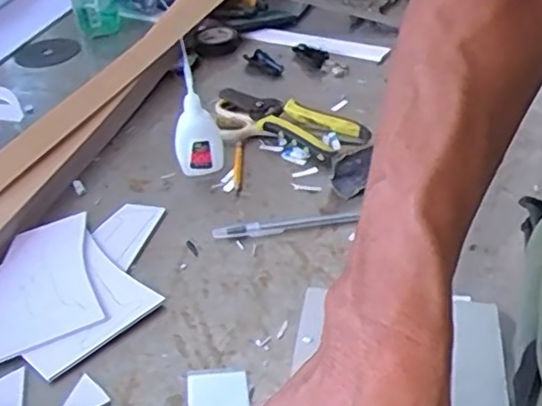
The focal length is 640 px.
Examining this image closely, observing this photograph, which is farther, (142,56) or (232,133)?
(142,56)

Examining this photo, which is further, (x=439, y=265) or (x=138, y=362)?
(x=138, y=362)

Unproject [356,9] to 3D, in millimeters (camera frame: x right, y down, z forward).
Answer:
(122, -276, 922)

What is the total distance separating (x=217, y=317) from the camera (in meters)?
0.481

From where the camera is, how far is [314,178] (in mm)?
614

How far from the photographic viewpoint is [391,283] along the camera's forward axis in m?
0.259

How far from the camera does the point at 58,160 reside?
0.617 metres

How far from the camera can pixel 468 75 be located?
0.287 meters

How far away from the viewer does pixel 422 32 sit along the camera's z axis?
1.006 feet

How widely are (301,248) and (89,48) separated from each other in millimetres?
524

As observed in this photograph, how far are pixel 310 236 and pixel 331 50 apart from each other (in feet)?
1.138

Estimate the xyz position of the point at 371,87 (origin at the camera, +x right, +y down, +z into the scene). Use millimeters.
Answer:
(116, -132, 744)

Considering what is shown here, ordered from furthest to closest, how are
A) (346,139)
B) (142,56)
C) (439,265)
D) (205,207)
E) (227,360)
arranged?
1. (142,56)
2. (346,139)
3. (205,207)
4. (227,360)
5. (439,265)

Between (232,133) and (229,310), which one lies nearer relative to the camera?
(229,310)

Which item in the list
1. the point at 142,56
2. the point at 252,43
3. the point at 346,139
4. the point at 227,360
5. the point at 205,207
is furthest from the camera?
the point at 252,43

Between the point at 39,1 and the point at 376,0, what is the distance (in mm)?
557

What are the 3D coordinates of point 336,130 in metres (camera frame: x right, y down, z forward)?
(0.067, -0.074, 0.662)

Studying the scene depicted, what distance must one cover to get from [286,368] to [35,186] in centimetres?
30.1

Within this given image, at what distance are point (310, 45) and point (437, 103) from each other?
56.0 cm

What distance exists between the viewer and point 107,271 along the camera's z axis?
519 millimetres

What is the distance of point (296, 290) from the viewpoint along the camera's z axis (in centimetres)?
49.8

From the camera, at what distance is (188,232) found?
565mm

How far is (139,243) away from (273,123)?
192 millimetres
